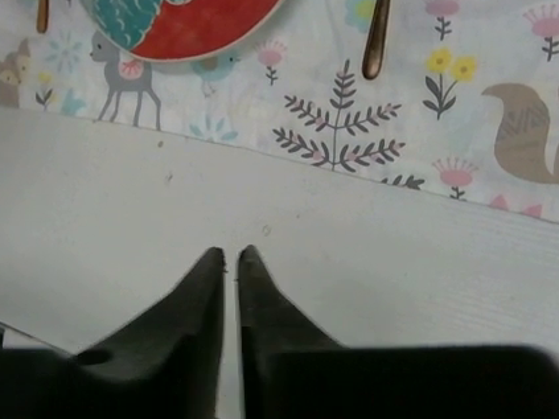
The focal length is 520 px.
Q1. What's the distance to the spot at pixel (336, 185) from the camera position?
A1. 0.346 metres.

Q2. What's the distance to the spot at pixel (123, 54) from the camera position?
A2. 0.399 metres.

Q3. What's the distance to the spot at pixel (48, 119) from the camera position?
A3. 0.444 metres.

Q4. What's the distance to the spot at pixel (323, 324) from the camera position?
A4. 0.367 metres.

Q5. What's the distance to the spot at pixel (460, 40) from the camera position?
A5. 0.300 metres.

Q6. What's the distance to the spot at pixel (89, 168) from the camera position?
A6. 0.433 metres.

